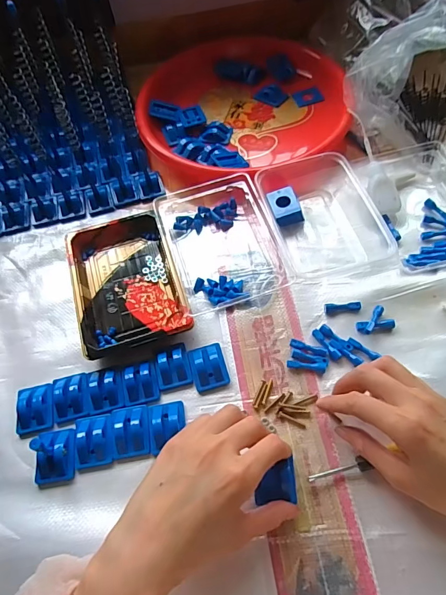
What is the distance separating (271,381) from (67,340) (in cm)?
22.5

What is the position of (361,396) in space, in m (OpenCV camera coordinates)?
(0.111, 0.079, 0.319)

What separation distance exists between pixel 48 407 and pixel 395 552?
325 millimetres

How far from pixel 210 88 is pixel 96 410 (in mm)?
514

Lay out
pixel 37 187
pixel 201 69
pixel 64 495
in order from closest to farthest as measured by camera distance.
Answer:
pixel 64 495
pixel 37 187
pixel 201 69

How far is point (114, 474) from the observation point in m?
0.357

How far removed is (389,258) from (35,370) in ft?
1.316

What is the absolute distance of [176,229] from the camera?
1.610 ft

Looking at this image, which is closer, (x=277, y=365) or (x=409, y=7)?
(x=277, y=365)

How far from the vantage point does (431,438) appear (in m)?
0.280

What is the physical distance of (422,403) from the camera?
300mm

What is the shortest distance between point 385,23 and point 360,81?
71 millimetres

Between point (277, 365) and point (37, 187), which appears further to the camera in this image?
point (37, 187)

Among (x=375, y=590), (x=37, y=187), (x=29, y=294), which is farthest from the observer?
(x=37, y=187)

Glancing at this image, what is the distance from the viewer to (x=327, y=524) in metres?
0.324

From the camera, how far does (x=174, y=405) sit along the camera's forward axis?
0.378 metres

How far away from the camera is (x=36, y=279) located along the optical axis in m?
0.475

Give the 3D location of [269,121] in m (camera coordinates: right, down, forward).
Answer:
(0.068, -0.258, 0.581)

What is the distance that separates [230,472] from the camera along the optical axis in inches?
10.51

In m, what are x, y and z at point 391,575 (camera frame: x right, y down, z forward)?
(0.130, 0.213, 0.305)

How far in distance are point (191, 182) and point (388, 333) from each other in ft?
0.996

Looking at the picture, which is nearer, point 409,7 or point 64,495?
point 64,495

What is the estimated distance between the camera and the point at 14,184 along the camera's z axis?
532 millimetres
